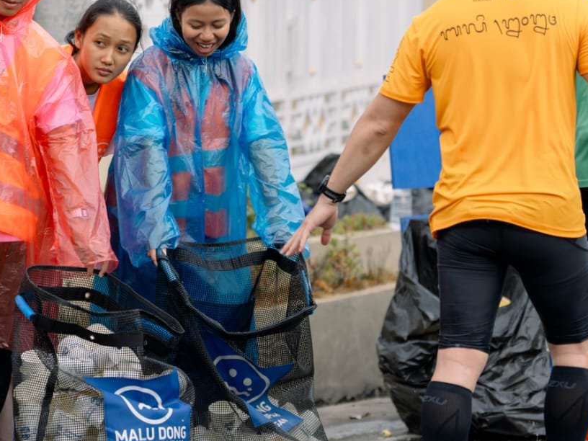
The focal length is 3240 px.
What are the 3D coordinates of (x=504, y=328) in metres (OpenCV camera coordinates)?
(0.84, 0.43, 12.98)

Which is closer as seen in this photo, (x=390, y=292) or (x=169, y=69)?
(x=169, y=69)

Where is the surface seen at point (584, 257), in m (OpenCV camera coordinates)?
(0.83, 0.11, 9.26)

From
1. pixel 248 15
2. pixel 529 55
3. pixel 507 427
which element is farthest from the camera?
pixel 248 15

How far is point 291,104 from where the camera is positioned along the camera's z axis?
20.6 m

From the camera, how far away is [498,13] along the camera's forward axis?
901 centimetres

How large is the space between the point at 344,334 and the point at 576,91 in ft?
14.2

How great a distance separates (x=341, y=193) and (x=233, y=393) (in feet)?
3.24

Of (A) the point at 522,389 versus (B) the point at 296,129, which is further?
(B) the point at 296,129

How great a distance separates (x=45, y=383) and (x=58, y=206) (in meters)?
0.75

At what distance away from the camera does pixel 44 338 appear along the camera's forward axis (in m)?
9.73

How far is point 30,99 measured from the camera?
33.1ft

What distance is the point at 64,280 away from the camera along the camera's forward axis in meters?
10.1

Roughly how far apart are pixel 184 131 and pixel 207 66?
0.75 ft

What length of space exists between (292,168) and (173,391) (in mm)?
10842

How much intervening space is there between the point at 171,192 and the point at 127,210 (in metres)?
0.16

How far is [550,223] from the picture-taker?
9060 millimetres

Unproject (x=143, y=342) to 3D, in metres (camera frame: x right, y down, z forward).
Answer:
(-0.46, 0.37, 9.80)

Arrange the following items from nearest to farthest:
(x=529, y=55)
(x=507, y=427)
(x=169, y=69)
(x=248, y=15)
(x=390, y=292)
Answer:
1. (x=529, y=55)
2. (x=169, y=69)
3. (x=507, y=427)
4. (x=390, y=292)
5. (x=248, y=15)

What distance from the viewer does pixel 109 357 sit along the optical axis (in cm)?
973

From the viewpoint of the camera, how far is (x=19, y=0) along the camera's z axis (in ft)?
32.9

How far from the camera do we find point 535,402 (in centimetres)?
1283
